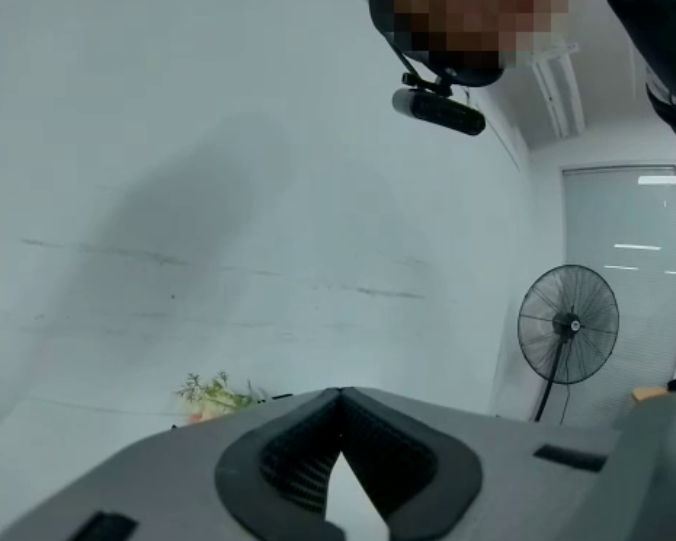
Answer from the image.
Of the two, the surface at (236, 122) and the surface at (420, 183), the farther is the surface at (420, 183).
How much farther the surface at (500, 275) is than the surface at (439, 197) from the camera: 420 mm.
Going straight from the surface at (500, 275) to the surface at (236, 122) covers 1513 mm.
